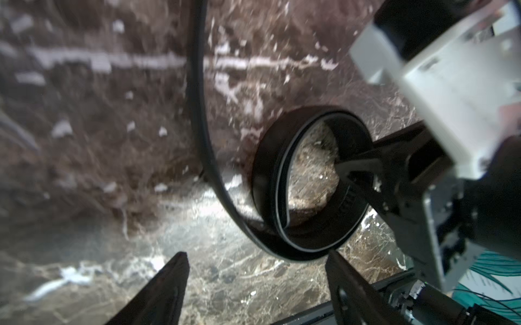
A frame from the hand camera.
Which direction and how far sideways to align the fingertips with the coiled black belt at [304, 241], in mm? 41 mm to the right.
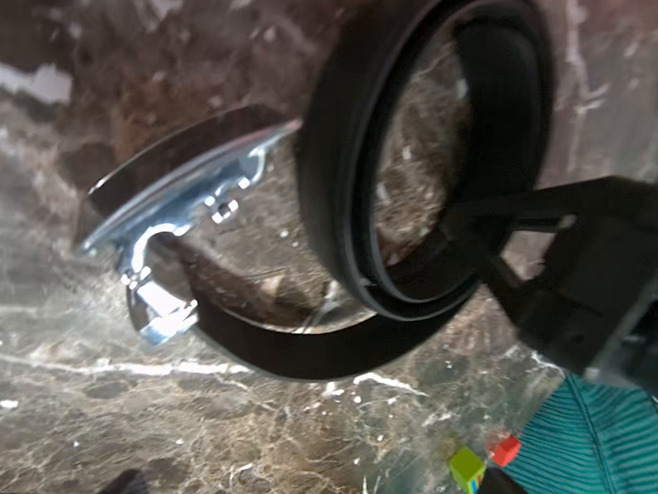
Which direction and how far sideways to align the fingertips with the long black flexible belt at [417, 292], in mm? 52 mm to the right.
